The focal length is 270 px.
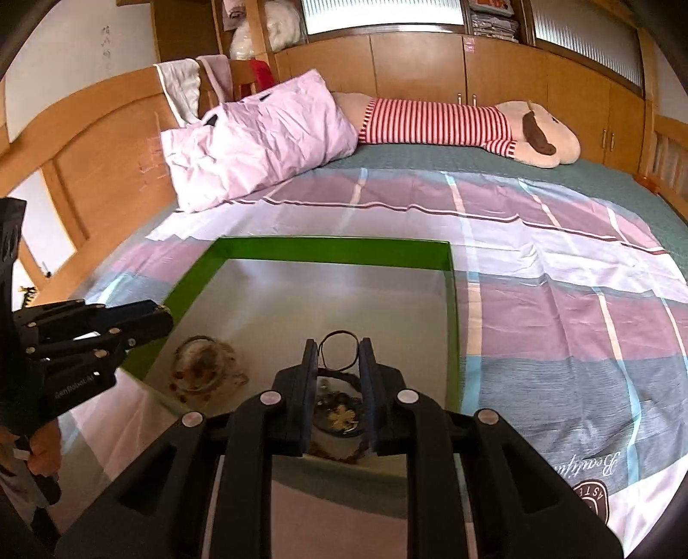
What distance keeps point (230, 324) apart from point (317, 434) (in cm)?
17.2

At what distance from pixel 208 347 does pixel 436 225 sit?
360 mm

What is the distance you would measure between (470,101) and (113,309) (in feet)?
4.02

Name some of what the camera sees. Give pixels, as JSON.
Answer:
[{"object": "thin black ring", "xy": [339, 349]}]

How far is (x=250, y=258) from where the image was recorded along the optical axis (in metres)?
0.32

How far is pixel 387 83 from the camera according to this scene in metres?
0.86

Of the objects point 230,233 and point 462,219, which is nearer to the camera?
point 462,219

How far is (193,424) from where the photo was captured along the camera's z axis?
2.42 inches

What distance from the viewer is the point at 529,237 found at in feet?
1.11

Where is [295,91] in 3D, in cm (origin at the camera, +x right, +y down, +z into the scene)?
(-12.9, -54.9, 62.3)

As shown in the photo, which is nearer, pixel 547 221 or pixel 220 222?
pixel 547 221

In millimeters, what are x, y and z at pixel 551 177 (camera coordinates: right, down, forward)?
(598, -291, 525)

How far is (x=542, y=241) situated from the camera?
32.7cm

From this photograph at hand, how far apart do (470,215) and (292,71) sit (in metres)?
1.07

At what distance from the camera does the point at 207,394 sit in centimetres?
20.1

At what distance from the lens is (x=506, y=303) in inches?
10.14

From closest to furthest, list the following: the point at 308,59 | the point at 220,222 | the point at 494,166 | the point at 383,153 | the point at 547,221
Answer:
the point at 547,221, the point at 220,222, the point at 494,166, the point at 383,153, the point at 308,59

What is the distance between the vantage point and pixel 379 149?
0.77 metres
